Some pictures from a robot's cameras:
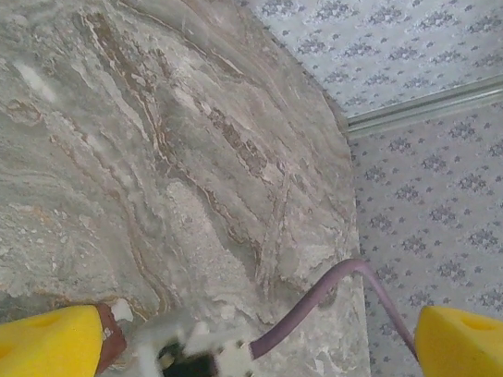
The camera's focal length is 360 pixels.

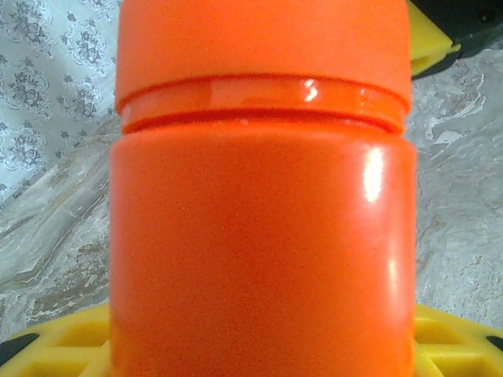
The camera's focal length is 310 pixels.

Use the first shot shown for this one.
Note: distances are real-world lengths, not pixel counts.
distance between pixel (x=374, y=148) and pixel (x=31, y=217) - 78.2 cm
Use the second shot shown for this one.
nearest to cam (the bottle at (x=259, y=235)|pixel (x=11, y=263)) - the bottle at (x=259, y=235)
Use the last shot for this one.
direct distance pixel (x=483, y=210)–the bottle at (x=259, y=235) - 36.6 cm
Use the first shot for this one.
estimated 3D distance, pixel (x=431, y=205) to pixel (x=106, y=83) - 70.1 cm
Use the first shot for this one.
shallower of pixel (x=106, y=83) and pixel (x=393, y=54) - pixel (x=106, y=83)
